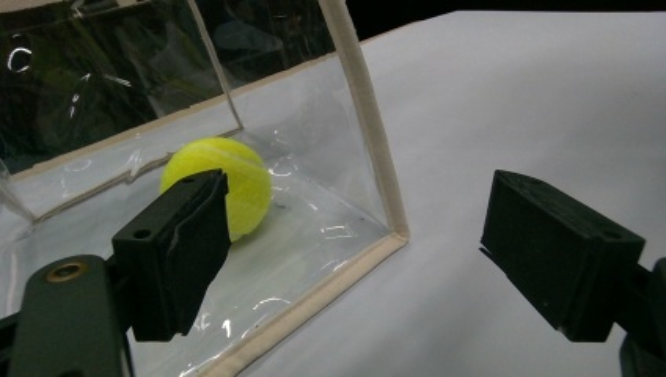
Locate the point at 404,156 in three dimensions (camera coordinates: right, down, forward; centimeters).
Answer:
(5.8, -2.6, 27.6)

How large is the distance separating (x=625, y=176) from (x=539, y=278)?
0.194 m

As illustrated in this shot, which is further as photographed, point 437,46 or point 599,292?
point 437,46

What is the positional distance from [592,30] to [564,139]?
31.3 centimetres

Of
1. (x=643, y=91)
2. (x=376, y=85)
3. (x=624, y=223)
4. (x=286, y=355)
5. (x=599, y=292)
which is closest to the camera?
(x=599, y=292)

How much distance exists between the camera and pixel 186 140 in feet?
1.228

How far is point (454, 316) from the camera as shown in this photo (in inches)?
6.23

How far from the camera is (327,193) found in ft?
0.823

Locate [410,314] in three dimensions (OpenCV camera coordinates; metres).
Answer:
(0.037, 0.060, 0.163)

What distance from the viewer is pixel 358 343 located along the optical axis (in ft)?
0.511

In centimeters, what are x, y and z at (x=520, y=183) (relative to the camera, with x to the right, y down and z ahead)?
(5.0, -0.1, 9.0)

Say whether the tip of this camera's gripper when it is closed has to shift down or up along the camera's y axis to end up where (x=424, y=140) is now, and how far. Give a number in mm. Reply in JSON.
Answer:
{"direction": "up", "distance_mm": 43}

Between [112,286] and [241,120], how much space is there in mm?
348

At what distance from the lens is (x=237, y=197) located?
20.3 centimetres

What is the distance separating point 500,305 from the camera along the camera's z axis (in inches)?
6.25

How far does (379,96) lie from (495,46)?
20.8cm

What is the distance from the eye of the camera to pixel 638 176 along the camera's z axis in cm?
21.3

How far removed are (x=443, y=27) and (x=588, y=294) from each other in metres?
0.616

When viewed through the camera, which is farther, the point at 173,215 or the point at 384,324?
the point at 384,324

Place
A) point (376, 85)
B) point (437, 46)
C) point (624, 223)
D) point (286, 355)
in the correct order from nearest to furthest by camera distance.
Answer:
point (286, 355)
point (624, 223)
point (376, 85)
point (437, 46)

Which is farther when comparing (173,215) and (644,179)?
(644,179)

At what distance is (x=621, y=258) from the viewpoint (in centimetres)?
6.6

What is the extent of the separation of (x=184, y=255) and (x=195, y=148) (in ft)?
0.455

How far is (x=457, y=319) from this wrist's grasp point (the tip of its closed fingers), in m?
0.088

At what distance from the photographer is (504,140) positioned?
10.64 inches

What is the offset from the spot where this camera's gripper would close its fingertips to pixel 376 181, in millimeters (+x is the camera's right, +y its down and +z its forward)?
(14, -6, 81)

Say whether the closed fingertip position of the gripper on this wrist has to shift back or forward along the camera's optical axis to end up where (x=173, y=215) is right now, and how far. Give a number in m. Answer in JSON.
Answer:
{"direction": "back", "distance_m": 0.034}
